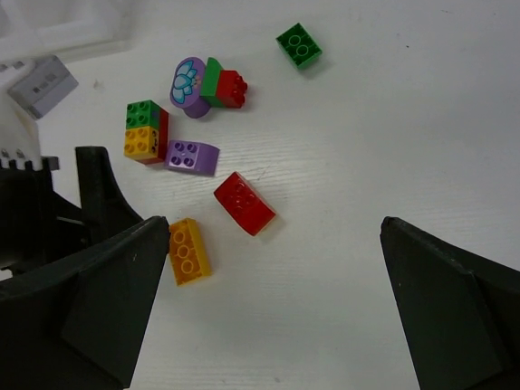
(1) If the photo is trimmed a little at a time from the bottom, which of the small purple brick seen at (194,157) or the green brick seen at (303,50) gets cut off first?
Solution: The small purple brick
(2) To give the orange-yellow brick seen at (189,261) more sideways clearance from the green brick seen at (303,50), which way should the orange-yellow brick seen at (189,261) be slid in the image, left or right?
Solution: Left
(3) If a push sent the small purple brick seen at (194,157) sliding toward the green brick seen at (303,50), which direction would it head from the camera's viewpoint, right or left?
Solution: Right
